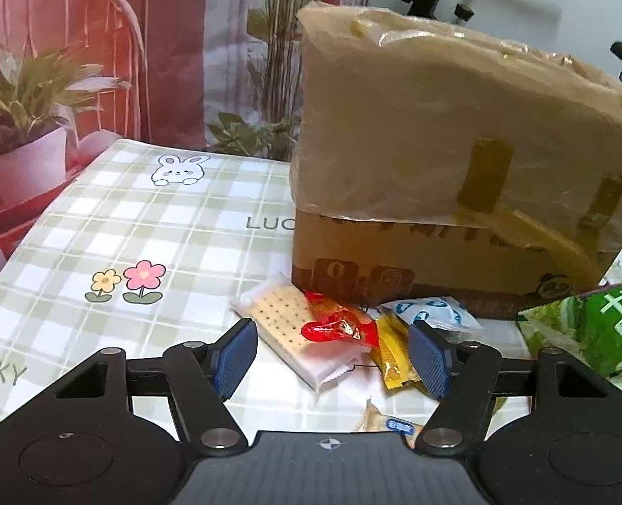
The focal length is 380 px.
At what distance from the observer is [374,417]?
250 millimetres

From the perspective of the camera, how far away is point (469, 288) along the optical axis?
0.300 metres

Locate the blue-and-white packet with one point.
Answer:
(433, 313)

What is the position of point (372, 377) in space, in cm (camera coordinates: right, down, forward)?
(4.6, 9.6, 27.6)

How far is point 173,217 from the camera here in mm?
398

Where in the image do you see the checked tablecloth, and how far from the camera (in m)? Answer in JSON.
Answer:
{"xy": [87, 240], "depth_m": 0.360}

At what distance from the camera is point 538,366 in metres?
0.081

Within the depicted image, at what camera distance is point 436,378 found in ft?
0.344

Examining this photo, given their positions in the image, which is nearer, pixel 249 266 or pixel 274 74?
pixel 249 266

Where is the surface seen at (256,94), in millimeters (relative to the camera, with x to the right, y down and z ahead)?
(-112, -314, 704)

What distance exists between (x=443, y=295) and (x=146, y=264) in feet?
0.907

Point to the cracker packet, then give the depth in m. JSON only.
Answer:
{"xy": [289, 331], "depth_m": 0.281}

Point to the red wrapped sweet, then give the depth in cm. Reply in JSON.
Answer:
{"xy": [334, 328], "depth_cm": 25.7}

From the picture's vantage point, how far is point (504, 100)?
0.623 ft

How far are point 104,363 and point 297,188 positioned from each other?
0.191m

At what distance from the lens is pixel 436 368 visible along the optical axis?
106 mm

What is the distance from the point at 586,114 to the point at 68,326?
431mm

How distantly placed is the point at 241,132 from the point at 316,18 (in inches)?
22.65

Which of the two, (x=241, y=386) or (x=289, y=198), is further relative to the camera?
(x=289, y=198)

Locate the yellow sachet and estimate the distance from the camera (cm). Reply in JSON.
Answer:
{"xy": [392, 358], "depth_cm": 27.3}

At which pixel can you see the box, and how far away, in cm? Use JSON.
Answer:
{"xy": [466, 199], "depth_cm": 24.1}

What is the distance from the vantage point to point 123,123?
52.9 cm

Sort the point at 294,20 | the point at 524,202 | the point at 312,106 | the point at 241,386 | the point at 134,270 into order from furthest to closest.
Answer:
the point at 294,20 > the point at 134,270 > the point at 241,386 > the point at 524,202 > the point at 312,106
